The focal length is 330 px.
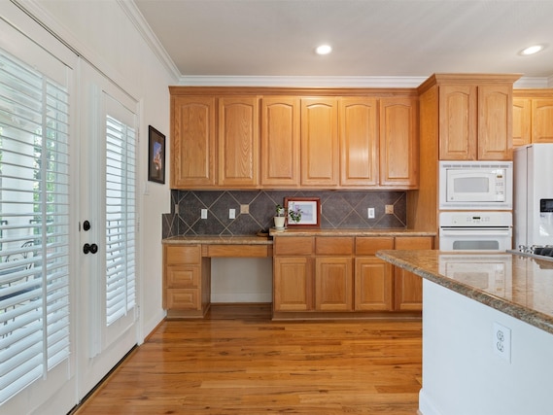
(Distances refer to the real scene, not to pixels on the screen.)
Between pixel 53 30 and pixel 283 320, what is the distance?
2.85 meters

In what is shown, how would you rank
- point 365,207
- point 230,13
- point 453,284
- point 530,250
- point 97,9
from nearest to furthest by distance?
point 453,284 → point 530,250 → point 97,9 → point 230,13 → point 365,207

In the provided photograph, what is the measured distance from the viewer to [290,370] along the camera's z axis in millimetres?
2265

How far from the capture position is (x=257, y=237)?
3537mm

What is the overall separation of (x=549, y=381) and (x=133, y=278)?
240 centimetres

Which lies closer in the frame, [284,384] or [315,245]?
[284,384]

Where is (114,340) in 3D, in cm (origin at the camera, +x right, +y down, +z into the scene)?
(-109, 89, 216)

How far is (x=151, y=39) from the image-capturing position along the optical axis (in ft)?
8.84

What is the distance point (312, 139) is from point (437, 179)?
1.29 metres

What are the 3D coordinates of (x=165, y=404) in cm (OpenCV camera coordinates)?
(-64, 114, 187)

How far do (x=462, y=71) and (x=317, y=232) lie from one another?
233 cm

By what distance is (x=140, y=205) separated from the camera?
2.56 meters

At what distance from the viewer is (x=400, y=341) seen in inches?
110

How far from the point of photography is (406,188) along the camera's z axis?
3573mm

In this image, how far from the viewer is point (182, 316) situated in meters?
3.29

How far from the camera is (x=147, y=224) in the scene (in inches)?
108

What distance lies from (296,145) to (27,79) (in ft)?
8.19

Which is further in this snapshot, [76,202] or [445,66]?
[445,66]

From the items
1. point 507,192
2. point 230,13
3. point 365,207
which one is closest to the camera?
point 230,13

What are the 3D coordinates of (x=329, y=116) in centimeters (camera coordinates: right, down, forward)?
(57, -98, 352)

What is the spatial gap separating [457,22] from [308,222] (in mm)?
2271

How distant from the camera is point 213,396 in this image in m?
1.96
